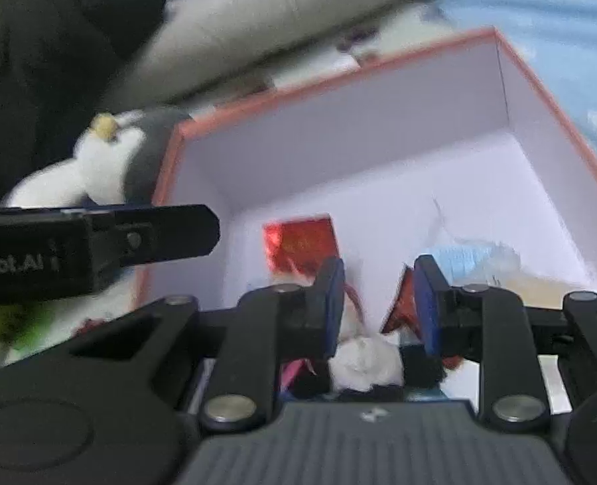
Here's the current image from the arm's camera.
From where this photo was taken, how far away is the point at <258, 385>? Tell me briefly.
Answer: Approximately 7.0 centimeters.
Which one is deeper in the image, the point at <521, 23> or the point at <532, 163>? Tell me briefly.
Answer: The point at <521, 23> is farther.
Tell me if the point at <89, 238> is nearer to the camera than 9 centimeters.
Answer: no
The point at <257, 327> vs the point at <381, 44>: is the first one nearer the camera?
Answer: yes
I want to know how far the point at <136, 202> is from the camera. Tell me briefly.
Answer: That's 49.3 centimeters.
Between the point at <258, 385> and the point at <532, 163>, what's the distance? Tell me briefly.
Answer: Estimated: 39.8 centimeters.
